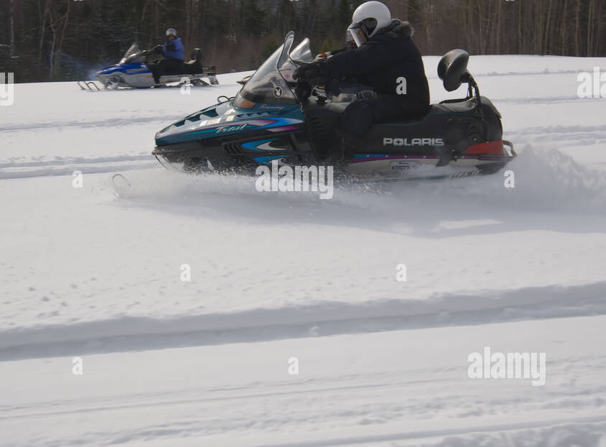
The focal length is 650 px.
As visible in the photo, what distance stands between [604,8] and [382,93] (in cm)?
4653

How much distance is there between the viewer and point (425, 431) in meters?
2.40

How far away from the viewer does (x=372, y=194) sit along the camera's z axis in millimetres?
5427

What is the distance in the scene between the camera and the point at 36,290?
3.57 m

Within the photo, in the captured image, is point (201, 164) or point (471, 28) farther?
point (471, 28)

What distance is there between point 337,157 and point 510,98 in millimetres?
6298

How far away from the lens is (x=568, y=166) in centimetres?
550

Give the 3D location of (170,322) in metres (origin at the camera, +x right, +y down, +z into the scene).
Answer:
(-0.65, 0.49, 3.20)

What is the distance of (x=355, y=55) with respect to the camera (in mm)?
5290

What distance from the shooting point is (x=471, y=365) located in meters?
2.86

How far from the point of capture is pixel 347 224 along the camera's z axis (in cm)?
484

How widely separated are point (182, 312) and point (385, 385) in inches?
44.2

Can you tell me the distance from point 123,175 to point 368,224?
2.50 meters

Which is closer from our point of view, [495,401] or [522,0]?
[495,401]

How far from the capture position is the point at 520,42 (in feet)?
144

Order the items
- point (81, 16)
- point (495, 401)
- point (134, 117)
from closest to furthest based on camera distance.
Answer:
point (495, 401) → point (134, 117) → point (81, 16)

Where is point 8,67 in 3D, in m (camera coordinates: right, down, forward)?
(-12.24, -6.50, 26.74)

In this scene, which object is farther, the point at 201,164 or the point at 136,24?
the point at 136,24

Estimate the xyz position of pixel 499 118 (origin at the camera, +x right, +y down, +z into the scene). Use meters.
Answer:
(1.67, -0.89, 5.53)

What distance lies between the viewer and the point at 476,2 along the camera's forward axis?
4253 cm

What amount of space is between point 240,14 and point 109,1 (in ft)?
29.6

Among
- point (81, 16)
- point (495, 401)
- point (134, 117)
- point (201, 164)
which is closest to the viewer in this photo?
point (495, 401)

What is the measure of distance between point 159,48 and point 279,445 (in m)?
13.8
